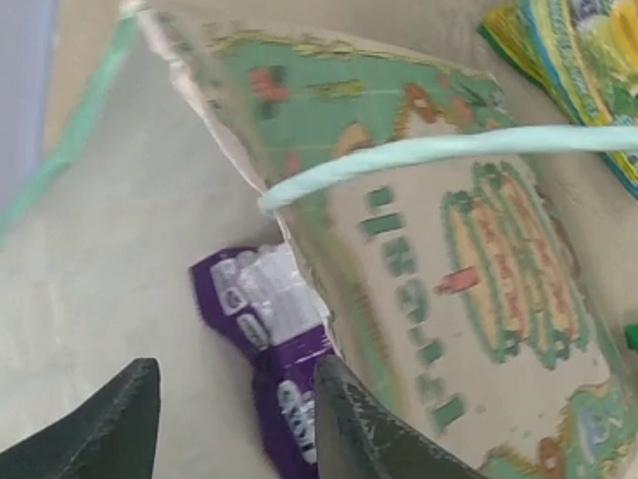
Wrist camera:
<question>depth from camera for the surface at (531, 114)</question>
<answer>38.9cm</answer>
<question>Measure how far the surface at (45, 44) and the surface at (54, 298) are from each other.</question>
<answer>35.0cm</answer>
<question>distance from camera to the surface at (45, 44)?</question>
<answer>52.7cm</answer>
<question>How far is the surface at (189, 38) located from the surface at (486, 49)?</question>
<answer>26.4cm</answer>
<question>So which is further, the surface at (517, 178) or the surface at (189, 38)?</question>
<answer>the surface at (517, 178)</answer>
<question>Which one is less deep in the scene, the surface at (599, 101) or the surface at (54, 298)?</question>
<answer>the surface at (54, 298)</answer>
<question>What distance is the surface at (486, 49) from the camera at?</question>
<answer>40.0cm</answer>
